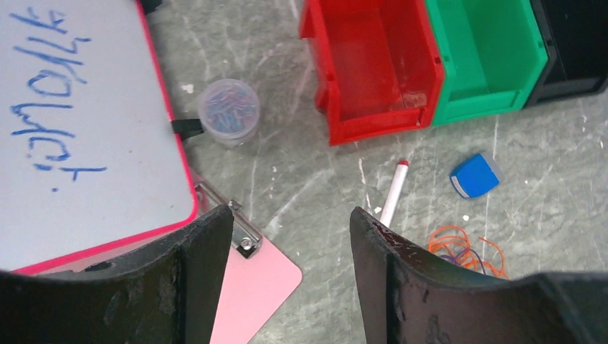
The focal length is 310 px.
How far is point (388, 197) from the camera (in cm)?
36.1
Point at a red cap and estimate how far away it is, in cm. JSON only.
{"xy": [403, 163], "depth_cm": 36.6}
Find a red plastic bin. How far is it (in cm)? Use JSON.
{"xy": [368, 64], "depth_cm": 38.4}
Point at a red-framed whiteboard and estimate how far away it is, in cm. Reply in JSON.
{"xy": [79, 130], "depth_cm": 24.0}
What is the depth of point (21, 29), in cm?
22.7
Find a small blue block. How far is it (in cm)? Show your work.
Location: (475, 175)
Edge pixels: (456, 190), (496, 163)
Size in the image = sqrt((496 - 456)^2 + (190 - 163)^2) = 48 px
Physical size ≈ 5.7 cm
Distance = focal length * physical size / size in the image = 310 * 5.7 / 48 = 36.8 cm
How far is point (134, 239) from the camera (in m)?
0.251
